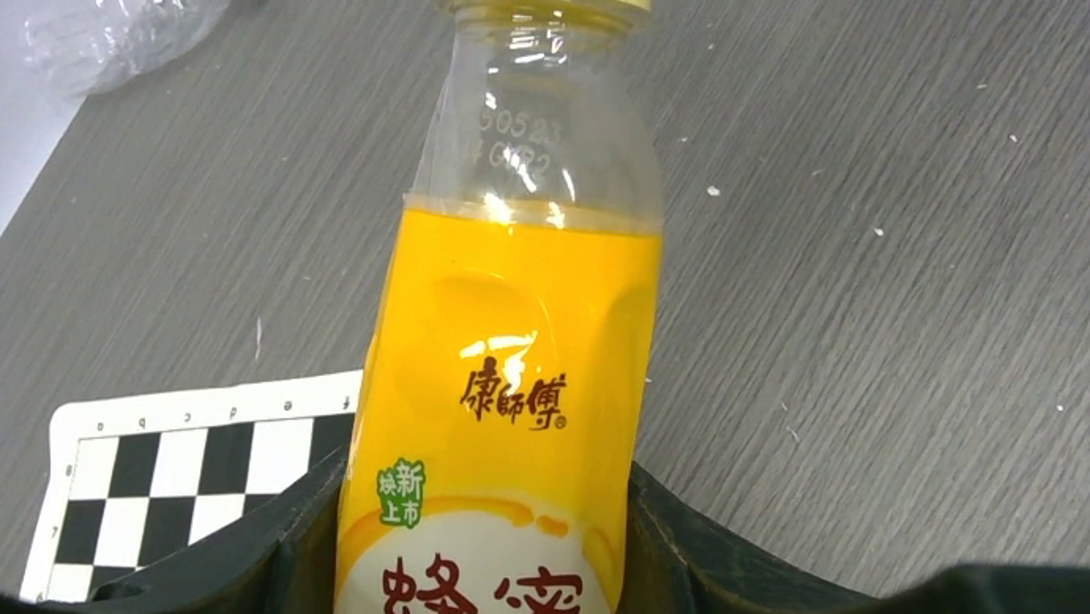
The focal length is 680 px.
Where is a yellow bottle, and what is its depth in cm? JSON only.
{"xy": [499, 472], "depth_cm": 8.8}
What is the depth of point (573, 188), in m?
0.089
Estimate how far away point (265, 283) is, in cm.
37.7
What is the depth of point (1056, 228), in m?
0.213
